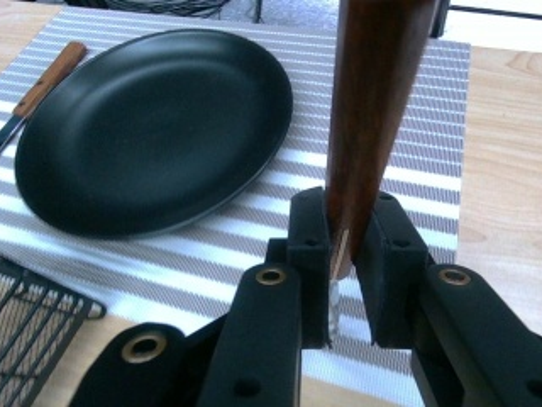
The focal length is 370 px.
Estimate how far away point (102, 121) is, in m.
0.306
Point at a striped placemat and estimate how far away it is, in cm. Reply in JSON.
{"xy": [163, 277], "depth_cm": 24.0}
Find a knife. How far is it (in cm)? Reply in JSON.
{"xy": [71, 55], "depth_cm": 36.1}
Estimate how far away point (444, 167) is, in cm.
26.1
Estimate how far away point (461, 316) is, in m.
0.060
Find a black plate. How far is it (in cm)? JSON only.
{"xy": [156, 131], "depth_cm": 29.6}
